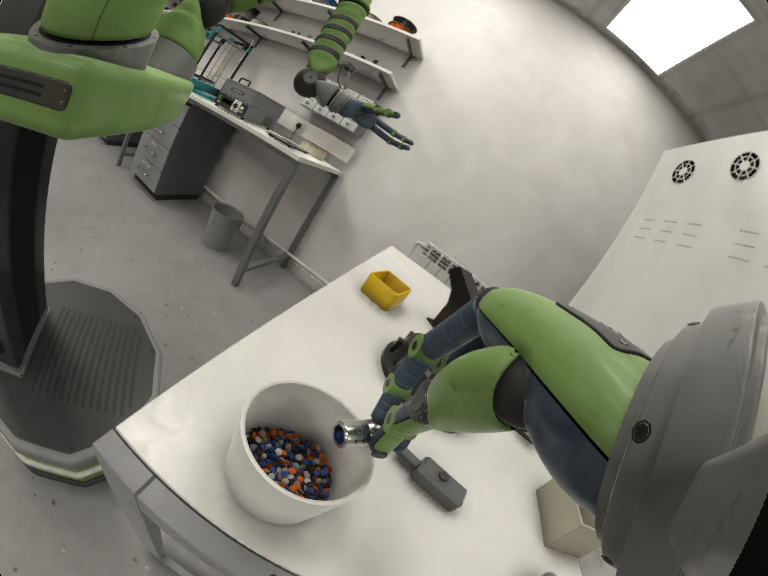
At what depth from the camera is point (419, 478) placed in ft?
0.867

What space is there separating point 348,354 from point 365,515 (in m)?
0.237

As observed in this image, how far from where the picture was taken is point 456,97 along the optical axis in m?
1.625

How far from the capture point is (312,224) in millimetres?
2045

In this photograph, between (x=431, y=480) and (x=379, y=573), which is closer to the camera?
(x=379, y=573)

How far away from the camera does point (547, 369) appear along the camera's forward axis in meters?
0.060

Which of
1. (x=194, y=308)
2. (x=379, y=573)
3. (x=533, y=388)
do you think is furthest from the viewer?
(x=194, y=308)

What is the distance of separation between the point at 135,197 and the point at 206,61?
1.614m

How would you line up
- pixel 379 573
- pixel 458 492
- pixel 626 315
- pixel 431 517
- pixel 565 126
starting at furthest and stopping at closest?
pixel 565 126, pixel 626 315, pixel 458 492, pixel 431 517, pixel 379 573

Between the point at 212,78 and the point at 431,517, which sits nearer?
the point at 431,517

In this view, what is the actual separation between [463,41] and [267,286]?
7.338 ft

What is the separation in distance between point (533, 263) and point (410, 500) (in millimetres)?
1892

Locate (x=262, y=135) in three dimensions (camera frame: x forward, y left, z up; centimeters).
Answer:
(129.8, 64.8, 81.3)

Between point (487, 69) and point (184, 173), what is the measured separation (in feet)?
7.817

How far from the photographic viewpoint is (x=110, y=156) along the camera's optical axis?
1.611 metres

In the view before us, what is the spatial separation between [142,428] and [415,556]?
0.260m

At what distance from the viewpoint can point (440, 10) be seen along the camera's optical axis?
143.3 cm

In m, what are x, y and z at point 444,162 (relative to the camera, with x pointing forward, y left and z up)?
(1.762, -0.401, 0.832)

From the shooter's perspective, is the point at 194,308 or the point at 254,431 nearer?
the point at 254,431

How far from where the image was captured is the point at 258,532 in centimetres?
14.3

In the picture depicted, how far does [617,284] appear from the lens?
2.426 ft

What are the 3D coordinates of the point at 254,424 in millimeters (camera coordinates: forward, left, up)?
(204, 107, -113)

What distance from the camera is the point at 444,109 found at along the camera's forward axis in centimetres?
166.5
